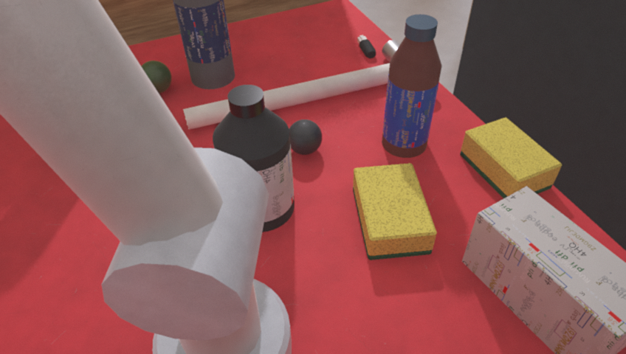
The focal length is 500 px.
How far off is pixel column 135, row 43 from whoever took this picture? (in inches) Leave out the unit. 32.4
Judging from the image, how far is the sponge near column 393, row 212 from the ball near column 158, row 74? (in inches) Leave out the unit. 14.0
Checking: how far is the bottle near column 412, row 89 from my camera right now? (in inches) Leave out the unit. 19.5
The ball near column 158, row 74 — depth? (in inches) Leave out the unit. 24.8
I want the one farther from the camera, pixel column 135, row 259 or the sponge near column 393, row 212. sponge near column 393, row 212
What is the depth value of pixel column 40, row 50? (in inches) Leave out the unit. 7.3
